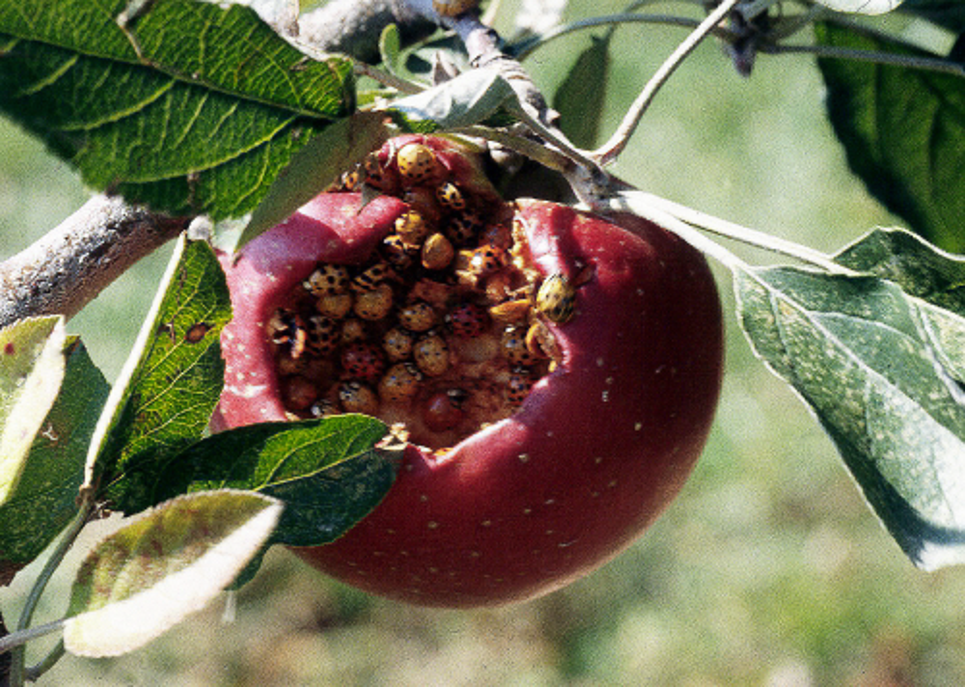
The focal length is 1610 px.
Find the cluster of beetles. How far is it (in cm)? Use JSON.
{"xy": [421, 309], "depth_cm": 27.0}
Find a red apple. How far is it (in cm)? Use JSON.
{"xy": [549, 410], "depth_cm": 25.1}
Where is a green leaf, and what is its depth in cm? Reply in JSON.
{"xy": [165, 379], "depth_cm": 23.5}
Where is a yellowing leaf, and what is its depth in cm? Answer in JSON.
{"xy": [165, 568], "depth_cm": 20.8}
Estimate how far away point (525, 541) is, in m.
0.261
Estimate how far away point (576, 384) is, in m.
0.251
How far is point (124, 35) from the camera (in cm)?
21.8
